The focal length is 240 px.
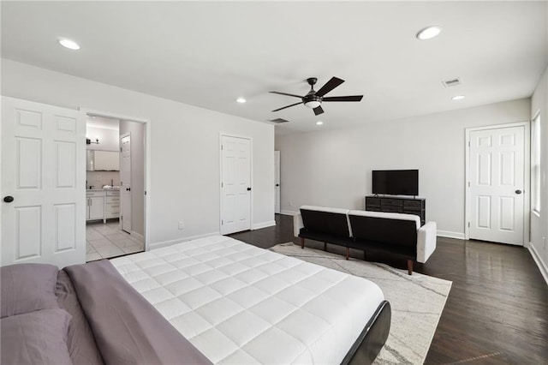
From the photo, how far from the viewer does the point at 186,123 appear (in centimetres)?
444

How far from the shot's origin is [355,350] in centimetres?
127

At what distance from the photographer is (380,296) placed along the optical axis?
1652mm

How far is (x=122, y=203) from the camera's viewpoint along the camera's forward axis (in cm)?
558

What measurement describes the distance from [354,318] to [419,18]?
2.37 meters

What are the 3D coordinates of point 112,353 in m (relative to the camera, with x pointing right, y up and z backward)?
(-0.60, -0.64, -0.91)

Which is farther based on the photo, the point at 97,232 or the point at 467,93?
the point at 97,232

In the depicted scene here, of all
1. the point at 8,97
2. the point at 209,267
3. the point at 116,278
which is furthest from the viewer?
the point at 8,97

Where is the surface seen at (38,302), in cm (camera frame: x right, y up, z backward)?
(-113, -57, -116)

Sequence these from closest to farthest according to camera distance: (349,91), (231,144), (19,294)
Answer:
(19,294) → (349,91) → (231,144)

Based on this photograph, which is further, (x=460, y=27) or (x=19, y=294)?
(x=460, y=27)

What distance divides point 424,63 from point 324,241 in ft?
8.63

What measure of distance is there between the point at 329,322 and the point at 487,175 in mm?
5070

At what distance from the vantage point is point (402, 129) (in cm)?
550

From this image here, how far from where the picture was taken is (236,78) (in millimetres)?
3293

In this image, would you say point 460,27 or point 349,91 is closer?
point 460,27

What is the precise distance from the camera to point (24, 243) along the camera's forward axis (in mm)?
2820

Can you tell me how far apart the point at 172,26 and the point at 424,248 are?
3514mm

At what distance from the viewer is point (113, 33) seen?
89.7 inches

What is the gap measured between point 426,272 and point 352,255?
0.99 meters

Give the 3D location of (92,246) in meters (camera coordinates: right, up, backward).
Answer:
(-3.24, -1.13, -4.32)

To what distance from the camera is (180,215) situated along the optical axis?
4.37 metres

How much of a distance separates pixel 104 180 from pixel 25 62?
5.11m
